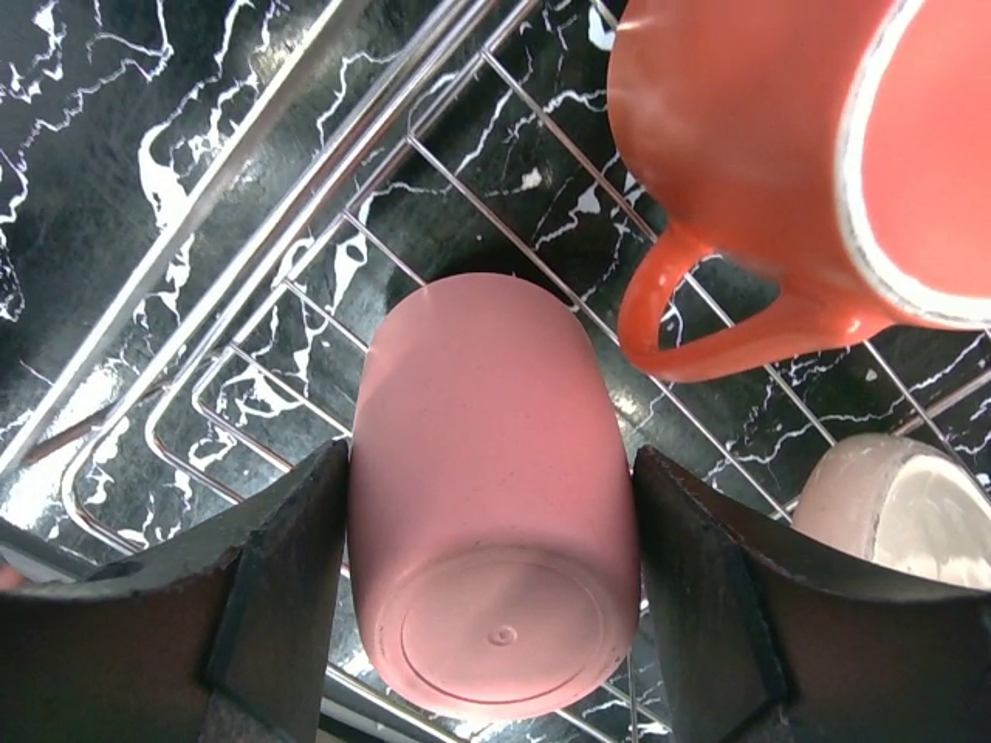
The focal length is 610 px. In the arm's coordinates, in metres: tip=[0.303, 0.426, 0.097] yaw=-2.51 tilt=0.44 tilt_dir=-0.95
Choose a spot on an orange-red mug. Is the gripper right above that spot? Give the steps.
Orange-red mug: pixel (807, 138)
Spot straight below the gripper: (494, 457)
Gap right in the picture: about 0.044 m
Gap up in the picture: about 0.075 m
Picture right, in the arm's axes = (cos(yaw), sin(yaw)) = (cos(-2.51), sin(-2.51)) = (-0.807, -0.590)
Picture up, in the arm's axes = (-sin(yaw), cos(yaw)) = (0.590, -0.807)
Move = gap right * picture right + gap up * picture up = 0.044 * (-0.807, -0.590) + 0.075 * (0.590, -0.807) = (0.009, -0.086) m
Goal = tip + move = (0.303, 0.426) + (0.009, -0.086) = (0.312, 0.340) m
Distance to move = sqrt(0.009^2 + (-0.086)^2) = 0.086 m
Lined up (within 0.02 m)? 0.086 >= 0.02, so no
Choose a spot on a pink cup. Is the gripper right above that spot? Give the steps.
Pink cup: pixel (493, 545)
Spot straight below the gripper: (494, 457)
Gap right in the picture: about 0.000 m
Gap up in the picture: about 0.007 m, after correcting for the viewing angle (in raw pixels, the point is below the landing spot)
Picture right, in the arm's axes = (cos(yaw), sin(yaw)) = (cos(-2.51), sin(-2.51)) = (-0.807, -0.590)
Picture up, in the arm's axes = (-sin(yaw), cos(yaw)) = (0.590, -0.807)
Move = gap right * picture right + gap up * picture up = 0.000 * (-0.807, -0.590) + 0.007 * (0.590, -0.807) = (0.004, -0.006) m
Goal = tip + move = (0.303, 0.426) + (0.004, -0.006) = (0.307, 0.420) m
Distance to move = sqrt(0.004^2 + (-0.006)^2) = 0.007 m
Lined up (within 0.02 m)? 0.007 < 0.02, so yes
